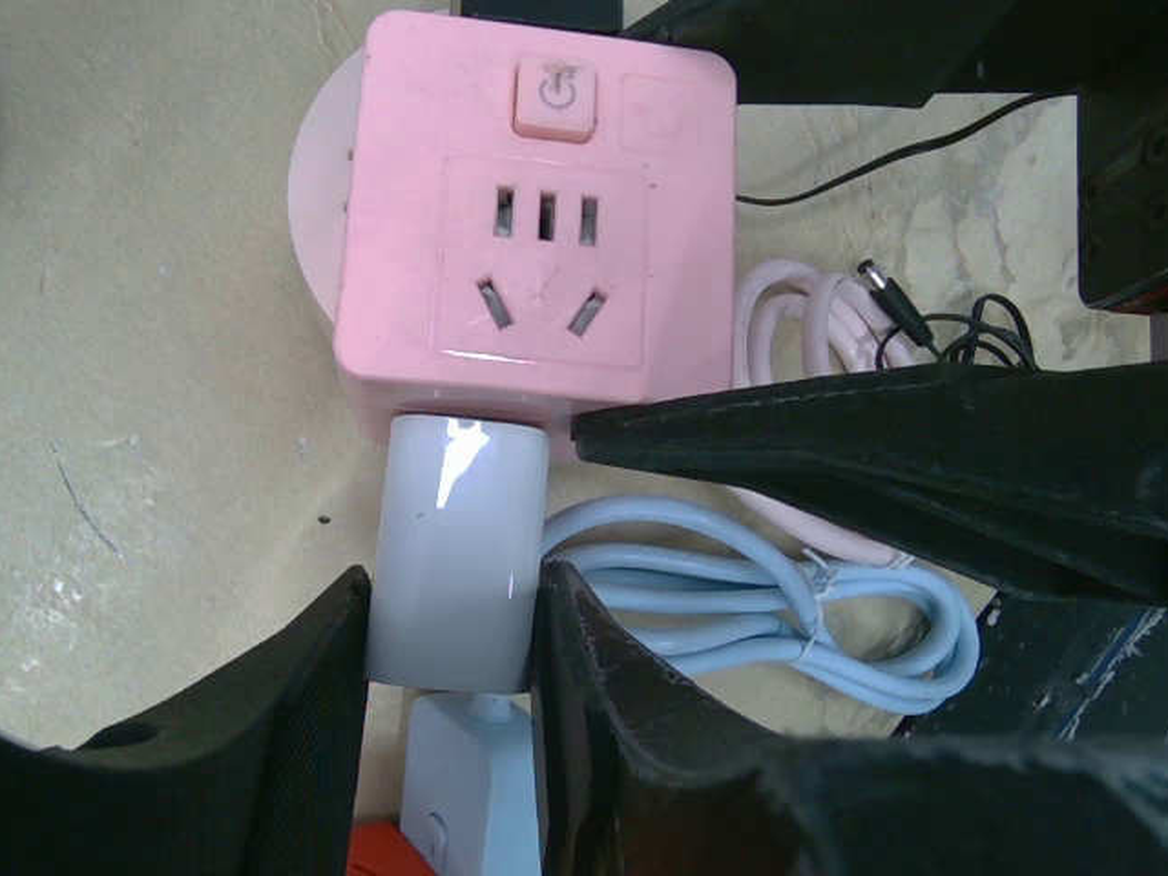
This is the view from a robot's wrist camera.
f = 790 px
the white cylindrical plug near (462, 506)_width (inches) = 1.0
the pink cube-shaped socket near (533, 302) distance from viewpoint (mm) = 114
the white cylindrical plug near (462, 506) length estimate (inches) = 1.6
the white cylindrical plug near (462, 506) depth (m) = 0.121
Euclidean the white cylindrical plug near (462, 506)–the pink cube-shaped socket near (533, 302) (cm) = 3.3
